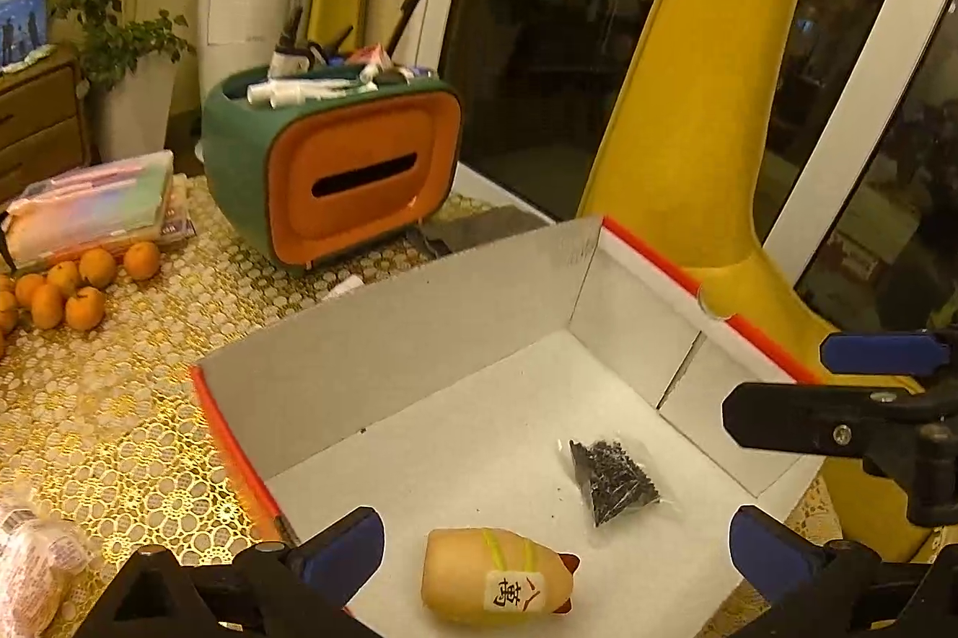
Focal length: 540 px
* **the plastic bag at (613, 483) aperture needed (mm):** 41
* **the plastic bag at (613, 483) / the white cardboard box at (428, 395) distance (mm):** 134
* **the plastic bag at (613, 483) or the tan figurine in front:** tan figurine
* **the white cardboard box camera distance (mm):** 354
